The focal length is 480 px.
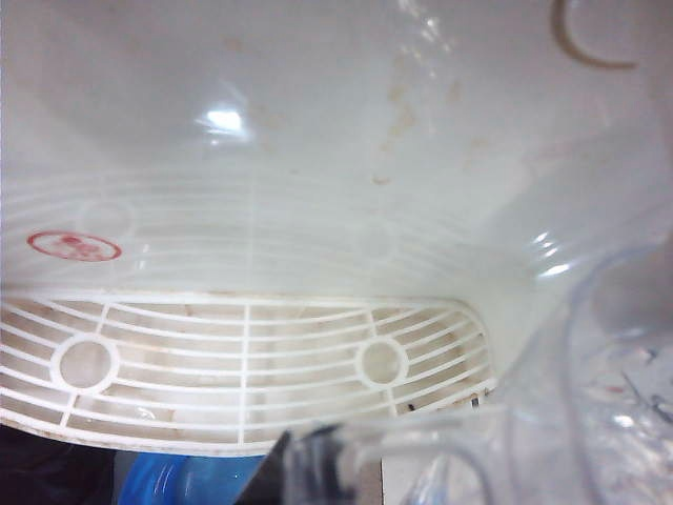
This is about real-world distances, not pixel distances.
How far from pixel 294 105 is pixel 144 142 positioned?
34 mm

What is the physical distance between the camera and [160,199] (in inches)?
4.81

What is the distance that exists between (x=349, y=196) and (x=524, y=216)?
0.052 metres

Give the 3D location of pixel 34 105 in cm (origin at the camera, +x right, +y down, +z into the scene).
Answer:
(-5.6, -2.7, 8.7)

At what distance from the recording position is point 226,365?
201 millimetres

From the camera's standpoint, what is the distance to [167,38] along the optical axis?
0.073m

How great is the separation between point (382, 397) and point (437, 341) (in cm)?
3.7

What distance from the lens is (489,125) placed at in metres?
0.094

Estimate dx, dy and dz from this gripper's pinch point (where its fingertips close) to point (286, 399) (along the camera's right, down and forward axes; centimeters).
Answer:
(-1.6, 2.4, 10.8)

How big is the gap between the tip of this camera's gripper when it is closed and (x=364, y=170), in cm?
6.1

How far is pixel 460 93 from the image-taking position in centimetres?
8.5

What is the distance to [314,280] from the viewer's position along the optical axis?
191 millimetres

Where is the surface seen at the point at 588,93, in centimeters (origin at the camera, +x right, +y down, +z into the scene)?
(4.3, -2.9, 8.5)

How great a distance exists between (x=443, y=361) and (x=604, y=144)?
0.140 meters

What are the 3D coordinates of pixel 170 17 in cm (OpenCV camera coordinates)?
(-2.5, -3.4, 6.9)

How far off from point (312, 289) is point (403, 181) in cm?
10.0

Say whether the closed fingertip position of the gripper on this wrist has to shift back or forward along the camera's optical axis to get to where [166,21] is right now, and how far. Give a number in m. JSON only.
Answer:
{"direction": "back", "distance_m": 0.025}

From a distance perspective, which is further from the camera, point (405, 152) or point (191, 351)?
point (191, 351)

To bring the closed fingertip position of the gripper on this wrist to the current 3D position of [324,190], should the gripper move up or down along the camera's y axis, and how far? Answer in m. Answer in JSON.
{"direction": "up", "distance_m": 0.054}

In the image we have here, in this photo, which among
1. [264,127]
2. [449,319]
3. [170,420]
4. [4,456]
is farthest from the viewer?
[4,456]

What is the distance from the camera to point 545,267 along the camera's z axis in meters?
0.169

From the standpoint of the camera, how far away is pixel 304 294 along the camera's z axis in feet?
0.688

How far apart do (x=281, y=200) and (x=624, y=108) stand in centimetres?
7.8

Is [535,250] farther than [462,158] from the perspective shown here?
Yes

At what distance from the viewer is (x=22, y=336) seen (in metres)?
0.187

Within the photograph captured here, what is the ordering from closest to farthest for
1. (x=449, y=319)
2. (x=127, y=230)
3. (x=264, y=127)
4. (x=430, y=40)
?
(x=430, y=40)
(x=264, y=127)
(x=127, y=230)
(x=449, y=319)

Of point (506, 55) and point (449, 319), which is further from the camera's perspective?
point (449, 319)
